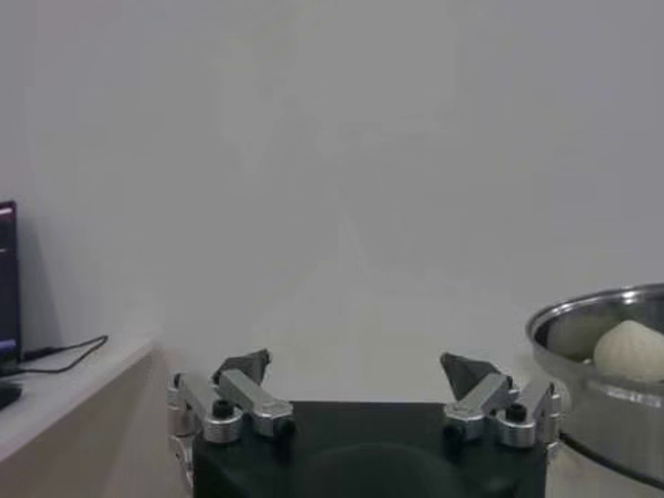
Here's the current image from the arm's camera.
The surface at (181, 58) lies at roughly 69.6 cm from the camera.
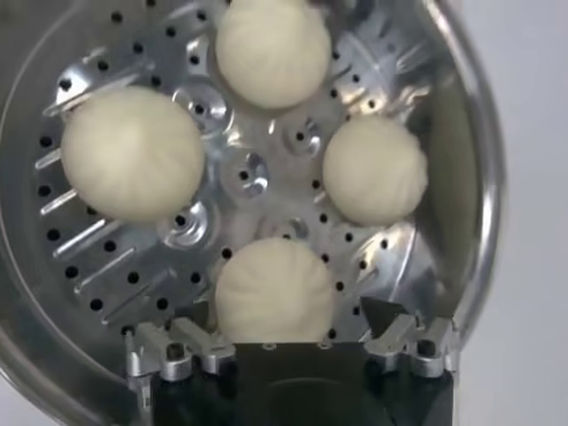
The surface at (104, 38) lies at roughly 23.0 cm from the camera.
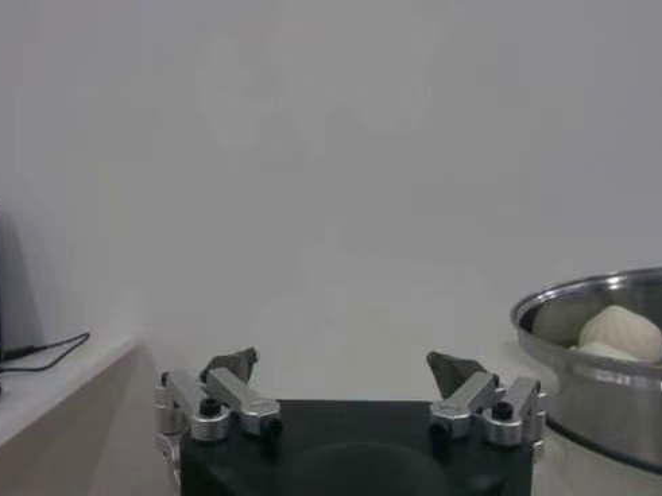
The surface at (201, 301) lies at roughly 71.2 cm from the camera.
